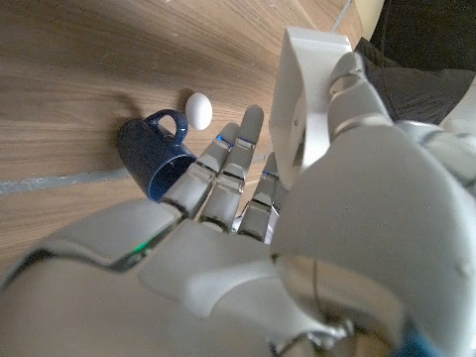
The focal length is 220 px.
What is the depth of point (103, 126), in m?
0.301
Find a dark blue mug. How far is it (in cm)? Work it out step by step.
Location: (158, 158)
Endpoints: (125, 166), (185, 146)
Size in the image = √((185 − 125)² + (166 − 146)²) = 63 px
True size ≈ 8.6 cm
Depth = focal length × true size ÷ size in the image = 220 × 8.6 ÷ 63 = 30.0 cm
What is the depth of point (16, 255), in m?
0.314
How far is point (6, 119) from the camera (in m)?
0.226
